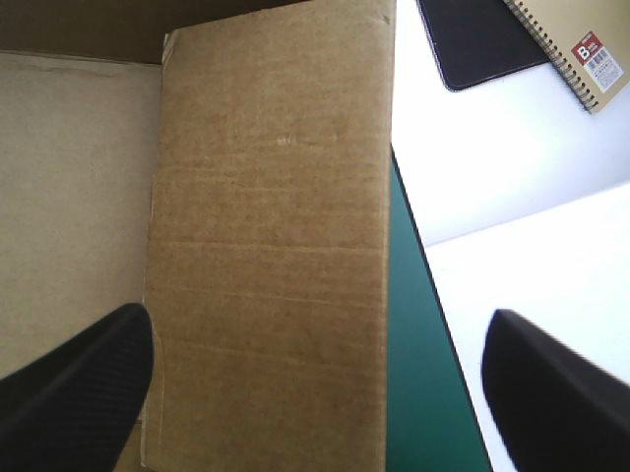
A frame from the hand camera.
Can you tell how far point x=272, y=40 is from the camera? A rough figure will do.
About 18 centimetres
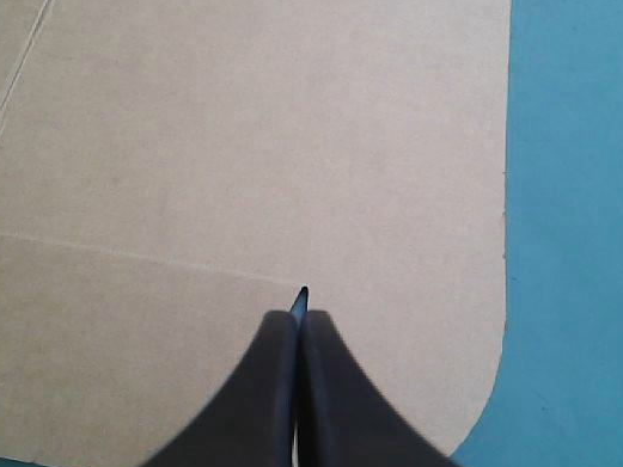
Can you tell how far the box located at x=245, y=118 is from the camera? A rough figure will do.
About 33 centimetres
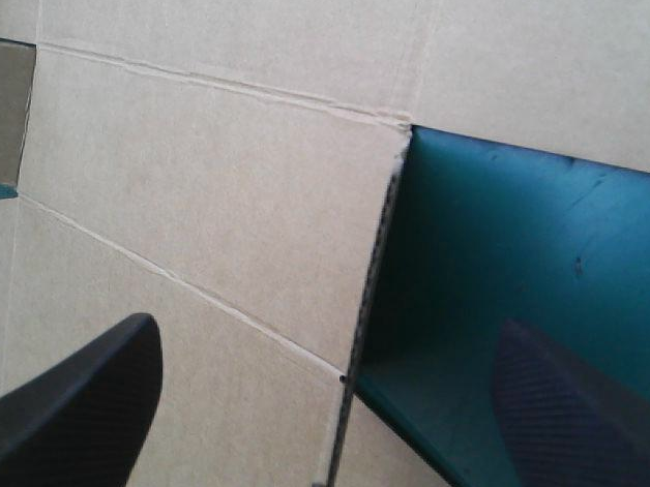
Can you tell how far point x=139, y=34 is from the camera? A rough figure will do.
About 27 centimetres
